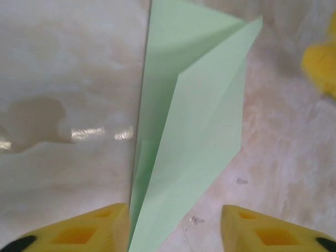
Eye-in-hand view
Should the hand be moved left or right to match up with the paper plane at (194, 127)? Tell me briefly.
Confirmed: right.
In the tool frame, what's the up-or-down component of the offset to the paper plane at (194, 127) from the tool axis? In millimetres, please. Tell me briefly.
Move 5 millimetres up.
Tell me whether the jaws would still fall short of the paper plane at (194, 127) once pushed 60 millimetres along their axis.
yes
